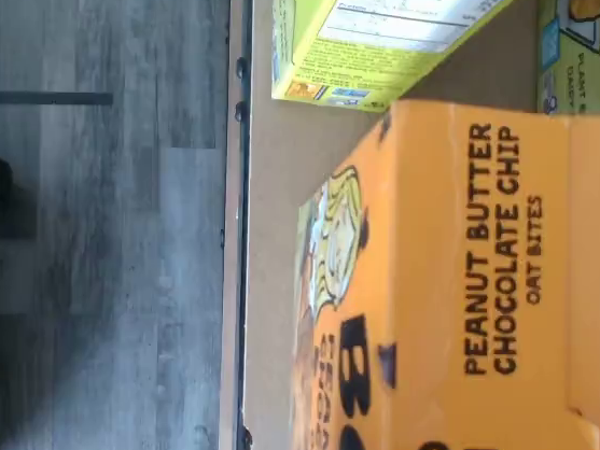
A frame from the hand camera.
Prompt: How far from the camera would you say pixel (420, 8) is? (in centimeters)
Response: about 18.0 centimeters

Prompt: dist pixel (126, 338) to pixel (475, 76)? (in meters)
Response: about 0.771 meters

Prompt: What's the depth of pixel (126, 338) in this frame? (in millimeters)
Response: about 947 millimeters

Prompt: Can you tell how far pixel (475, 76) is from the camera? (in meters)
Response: about 0.289 meters

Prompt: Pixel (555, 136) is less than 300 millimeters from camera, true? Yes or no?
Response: yes

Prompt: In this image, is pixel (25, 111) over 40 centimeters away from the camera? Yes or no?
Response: yes

